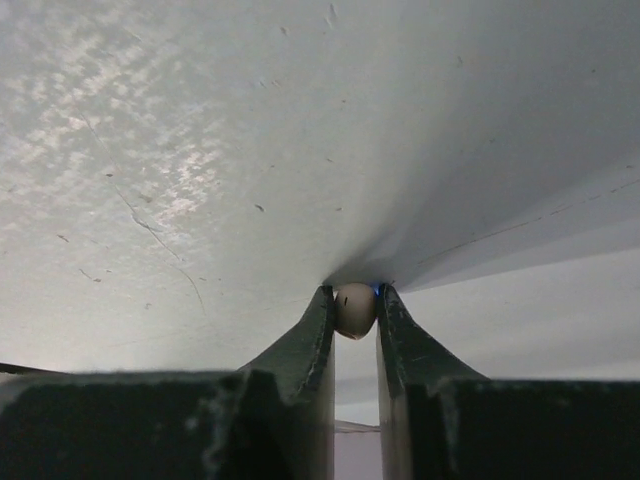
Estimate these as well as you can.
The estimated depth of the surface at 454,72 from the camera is 6.6 cm.
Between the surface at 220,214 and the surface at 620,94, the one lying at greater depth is the surface at 220,214.
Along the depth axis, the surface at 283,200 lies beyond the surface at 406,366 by 2.7 cm.
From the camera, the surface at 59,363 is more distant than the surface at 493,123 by 22.1 cm.
